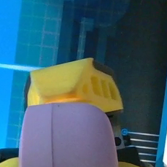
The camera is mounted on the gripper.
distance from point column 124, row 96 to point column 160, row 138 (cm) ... 14.8
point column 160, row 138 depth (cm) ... 78.6
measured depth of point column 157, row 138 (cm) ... 79.5
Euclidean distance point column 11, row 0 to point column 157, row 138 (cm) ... 54.3
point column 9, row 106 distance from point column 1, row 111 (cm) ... 2.5
